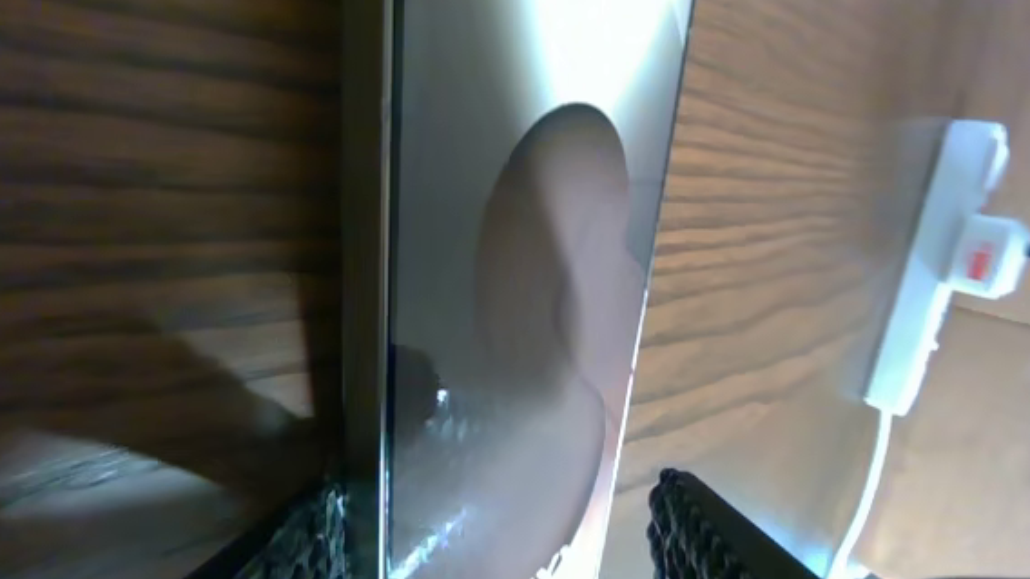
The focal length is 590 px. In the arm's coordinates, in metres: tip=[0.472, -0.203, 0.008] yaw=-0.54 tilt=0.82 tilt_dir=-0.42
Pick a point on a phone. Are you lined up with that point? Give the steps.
Phone: pixel (515, 558)
Going straight down, the gripper lands at: (476, 485)
Error right in the picture: about 0.009 m
Error up in the picture: about -0.023 m
Picture right, in the arm's axes = (cos(yaw), sin(yaw)) = (cos(-0.54), sin(-0.54)) = (0.858, -0.514)
Picture up, in the arm's axes = (-sin(yaw), cos(yaw)) = (0.514, 0.858)
Move = error right * picture right + error up * picture up = 0.009 * (0.858, -0.514) + (-0.023) * (0.514, 0.858) = (-0.004, -0.024) m
New position = tip + move = (0.472, -0.203) + (-0.004, -0.024) = (0.468, -0.227) m
Distance to move = sqrt((-0.004)^2 + (-0.024)^2) = 0.024 m
Lined up (within 0.02 m)? 0.024 >= 0.02, so no
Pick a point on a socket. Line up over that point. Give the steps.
Socket: pixel (929, 278)
Going straight down, the gripper lands at: (476, 485)
Error right in the picture: about 0.407 m
Error up in the picture: about -0.063 m (as if seen from straight overhead; perspective puts the point's pixel above the landing spot)
Picture right, in the arm's axes = (cos(yaw), sin(yaw)) = (cos(-0.54), sin(-0.54)) = (0.858, -0.514)
Picture up, in the arm's axes = (-sin(yaw), cos(yaw)) = (0.514, 0.858)
Move = error right * picture right + error up * picture up = 0.407 * (0.858, -0.514) + (-0.063) * (0.514, 0.858) = (0.317, -0.263) m
New position = tip + move = (0.472, -0.203) + (0.317, -0.263) = (0.789, -0.466) m
Distance to move = sqrt(0.317^2 + (-0.263)^2) = 0.412 m
Already lined up (within 0.02 m)? 0.412 >= 0.02, so no
